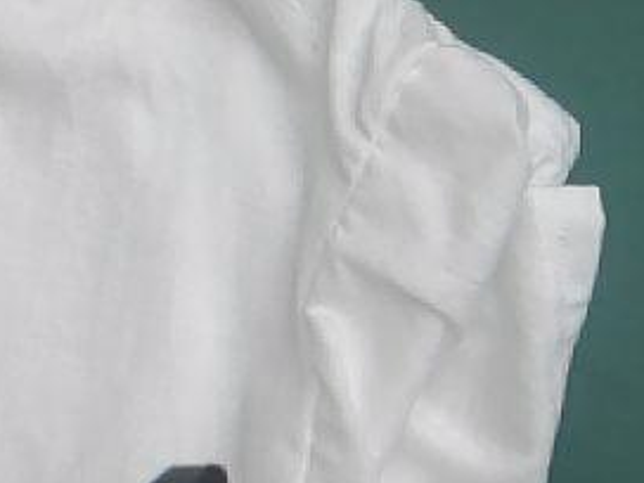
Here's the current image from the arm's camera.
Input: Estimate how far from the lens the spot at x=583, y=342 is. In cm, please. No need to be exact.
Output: 33 cm
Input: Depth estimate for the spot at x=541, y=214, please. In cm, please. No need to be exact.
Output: 31 cm
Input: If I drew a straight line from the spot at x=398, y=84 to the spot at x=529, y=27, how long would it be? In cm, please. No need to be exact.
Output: 5 cm
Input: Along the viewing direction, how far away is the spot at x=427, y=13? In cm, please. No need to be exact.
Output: 35 cm
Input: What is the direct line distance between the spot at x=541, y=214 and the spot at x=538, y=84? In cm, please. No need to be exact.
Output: 5 cm
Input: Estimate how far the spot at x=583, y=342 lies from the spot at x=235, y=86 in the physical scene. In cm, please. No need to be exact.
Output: 13 cm
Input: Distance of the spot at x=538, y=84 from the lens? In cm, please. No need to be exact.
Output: 35 cm
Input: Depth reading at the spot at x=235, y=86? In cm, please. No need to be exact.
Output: 35 cm
